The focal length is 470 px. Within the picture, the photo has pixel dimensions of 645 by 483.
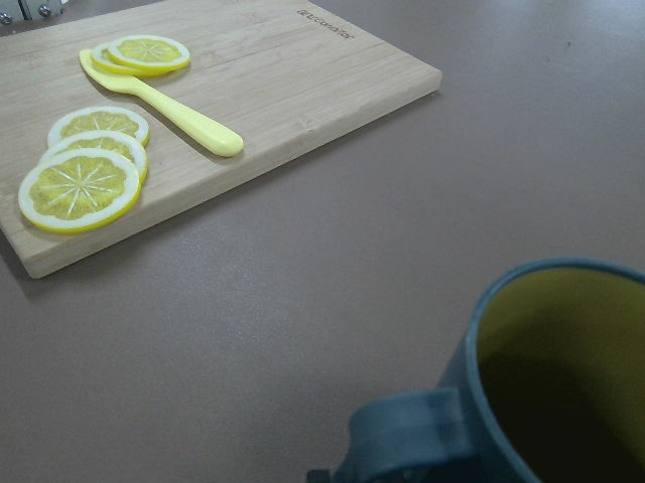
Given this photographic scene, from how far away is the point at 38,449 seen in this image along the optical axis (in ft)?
0.590

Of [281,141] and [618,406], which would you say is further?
[281,141]

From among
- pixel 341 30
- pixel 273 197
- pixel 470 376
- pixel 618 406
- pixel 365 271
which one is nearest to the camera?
pixel 470 376

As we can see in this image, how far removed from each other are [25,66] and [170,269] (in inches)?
8.48

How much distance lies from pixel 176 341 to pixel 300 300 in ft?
0.204

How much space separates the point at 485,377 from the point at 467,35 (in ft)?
1.333

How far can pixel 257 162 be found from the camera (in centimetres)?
29.0

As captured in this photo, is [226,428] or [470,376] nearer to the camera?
[470,376]

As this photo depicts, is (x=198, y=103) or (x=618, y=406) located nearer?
(x=618, y=406)

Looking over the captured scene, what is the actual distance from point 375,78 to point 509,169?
12.4 cm

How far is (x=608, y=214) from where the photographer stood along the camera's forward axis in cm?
30.2

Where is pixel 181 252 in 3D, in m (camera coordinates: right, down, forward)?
(-0.076, 0.004, 0.252)

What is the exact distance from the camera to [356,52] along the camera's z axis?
1.288 feet

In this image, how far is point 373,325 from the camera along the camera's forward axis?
9.07 inches

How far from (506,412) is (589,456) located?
32mm

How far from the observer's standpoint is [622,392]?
0.520ft

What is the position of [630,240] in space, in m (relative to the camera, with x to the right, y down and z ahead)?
(0.189, -0.002, 0.287)

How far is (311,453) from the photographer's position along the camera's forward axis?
18.7 centimetres

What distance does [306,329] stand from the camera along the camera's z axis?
0.741 ft

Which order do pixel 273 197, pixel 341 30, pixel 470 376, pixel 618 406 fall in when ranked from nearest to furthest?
pixel 470 376
pixel 618 406
pixel 273 197
pixel 341 30

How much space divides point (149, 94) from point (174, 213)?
9.8cm

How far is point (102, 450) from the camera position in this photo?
0.181 meters

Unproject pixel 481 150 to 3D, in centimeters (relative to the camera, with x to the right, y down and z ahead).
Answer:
(11.5, -6.8, 34.0)
